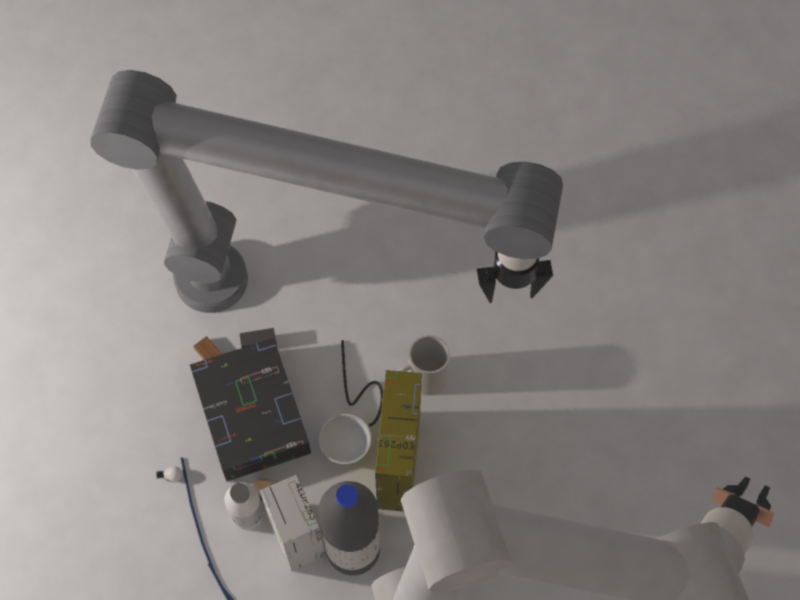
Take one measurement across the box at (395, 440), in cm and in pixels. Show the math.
True span ≈ 6.1 cm
Endpoints: (378, 439), (417, 442)
Apparent span = √((417 - 378)² + (442 - 439)²) = 39 px
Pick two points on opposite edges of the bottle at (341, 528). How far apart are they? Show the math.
True span ≈ 8.3 cm
Endpoints: (322, 530), (378, 526)
Apparent span = √((378 - 322)² + (530 - 526)²) = 56 px
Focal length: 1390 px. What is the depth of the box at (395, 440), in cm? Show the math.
Distance = focal length × true span / apparent span = 1390 × 6.1 / 39 = 217.4 cm
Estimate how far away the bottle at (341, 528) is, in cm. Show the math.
Distance = focal length × true span / apparent span = 1390 × 8.3 / 56 = 206.0 cm
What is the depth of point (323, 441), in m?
2.318
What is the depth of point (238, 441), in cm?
227.2
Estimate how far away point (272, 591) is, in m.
2.231
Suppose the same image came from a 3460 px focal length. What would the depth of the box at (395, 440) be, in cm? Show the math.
Distance = focal length × true span / apparent span = 3460 × 6.1 / 39 = 541.2 cm
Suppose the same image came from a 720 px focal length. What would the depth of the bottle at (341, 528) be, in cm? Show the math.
Distance = focal length × true span / apparent span = 720 × 8.3 / 56 = 106.7 cm
